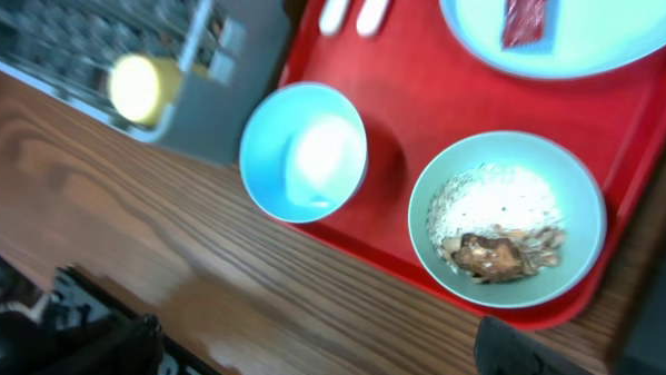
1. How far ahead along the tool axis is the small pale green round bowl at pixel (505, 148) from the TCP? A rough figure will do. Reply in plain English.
183 mm in the pointing direction.
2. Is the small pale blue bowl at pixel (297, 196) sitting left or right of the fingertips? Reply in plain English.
Left.
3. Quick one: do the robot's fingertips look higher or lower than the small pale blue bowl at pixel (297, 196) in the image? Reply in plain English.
In the image, the robot's fingertips appear lower than the small pale blue bowl at pixel (297, 196).
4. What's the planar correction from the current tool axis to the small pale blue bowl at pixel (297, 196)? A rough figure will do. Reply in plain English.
It's 22 mm to the left and 73 mm down.
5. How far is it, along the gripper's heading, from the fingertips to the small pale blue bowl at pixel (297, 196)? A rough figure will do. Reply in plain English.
Roughly 251 mm ahead of the tips.
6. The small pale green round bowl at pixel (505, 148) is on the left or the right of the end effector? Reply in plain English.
Right, judging by the image.
